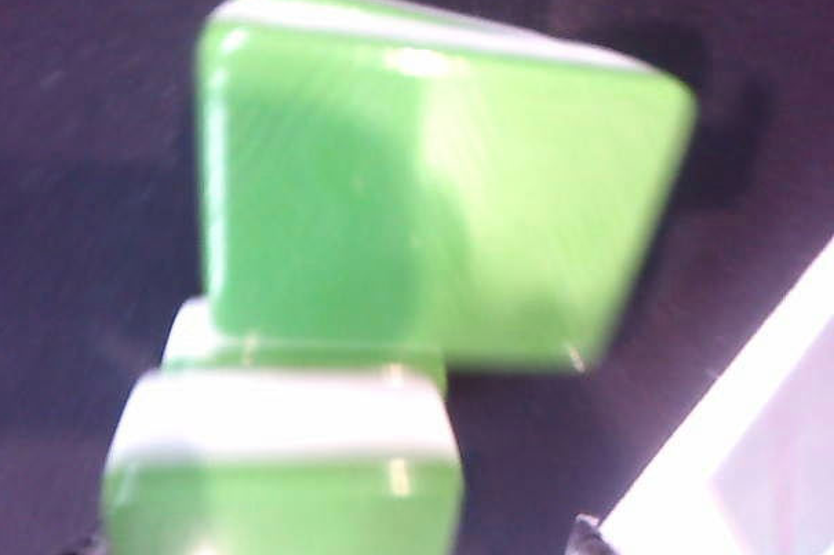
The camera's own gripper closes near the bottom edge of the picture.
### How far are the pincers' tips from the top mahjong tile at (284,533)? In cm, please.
1.6 cm

